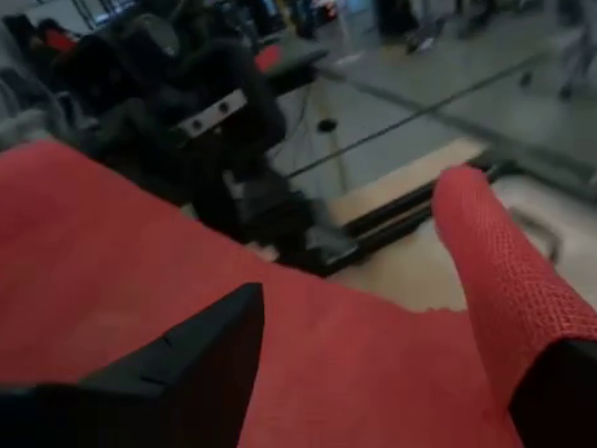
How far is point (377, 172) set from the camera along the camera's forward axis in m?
2.501

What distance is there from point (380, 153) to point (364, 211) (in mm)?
2056

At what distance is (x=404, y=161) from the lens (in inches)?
98.43

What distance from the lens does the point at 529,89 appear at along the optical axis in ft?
8.751

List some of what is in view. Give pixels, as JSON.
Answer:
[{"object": "cloth", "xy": [106, 264]}]

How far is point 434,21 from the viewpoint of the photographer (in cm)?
434.1

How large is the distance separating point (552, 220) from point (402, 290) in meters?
0.222

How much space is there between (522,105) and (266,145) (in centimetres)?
278.8

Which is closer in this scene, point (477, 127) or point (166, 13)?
point (166, 13)

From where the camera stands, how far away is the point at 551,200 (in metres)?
0.564

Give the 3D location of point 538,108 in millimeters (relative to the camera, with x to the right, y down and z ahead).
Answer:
(1454, -704, 2446)

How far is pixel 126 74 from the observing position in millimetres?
272

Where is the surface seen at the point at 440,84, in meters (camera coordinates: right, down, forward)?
(1.129, -1.101, 3.257)

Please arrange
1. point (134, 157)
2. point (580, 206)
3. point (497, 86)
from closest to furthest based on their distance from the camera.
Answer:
point (134, 157)
point (580, 206)
point (497, 86)

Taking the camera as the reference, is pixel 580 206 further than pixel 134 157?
Yes

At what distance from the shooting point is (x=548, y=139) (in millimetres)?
2150

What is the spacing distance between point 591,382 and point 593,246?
51.8cm

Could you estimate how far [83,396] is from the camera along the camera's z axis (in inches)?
1.61
